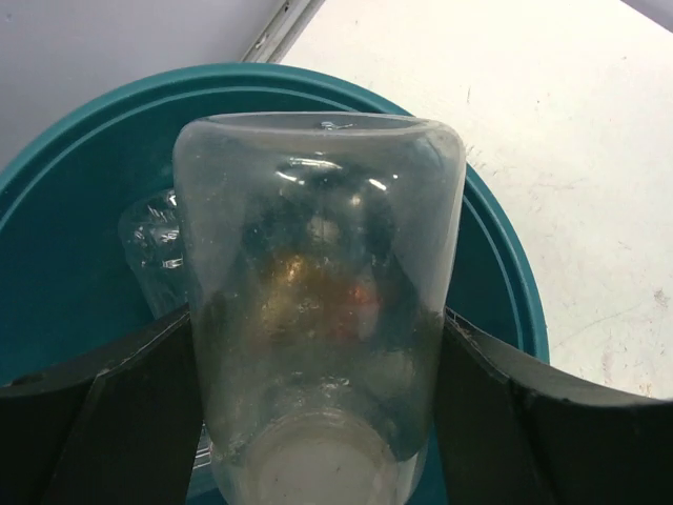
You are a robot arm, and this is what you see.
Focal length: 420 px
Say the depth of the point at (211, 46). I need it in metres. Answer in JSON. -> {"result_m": 0.404}
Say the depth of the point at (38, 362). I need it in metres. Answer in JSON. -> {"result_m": 0.207}
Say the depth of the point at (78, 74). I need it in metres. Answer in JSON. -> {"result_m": 0.292}
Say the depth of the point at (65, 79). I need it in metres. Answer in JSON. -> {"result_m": 0.285}
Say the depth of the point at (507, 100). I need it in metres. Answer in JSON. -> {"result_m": 0.451}
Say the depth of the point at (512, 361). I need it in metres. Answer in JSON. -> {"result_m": 0.087}
